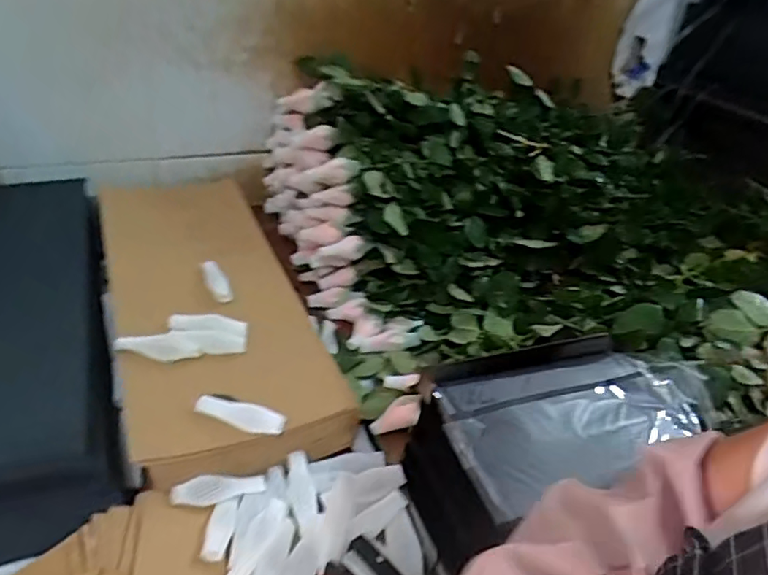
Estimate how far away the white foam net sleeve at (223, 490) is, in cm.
55.1
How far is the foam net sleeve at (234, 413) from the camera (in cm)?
55.9
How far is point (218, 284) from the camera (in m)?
0.726
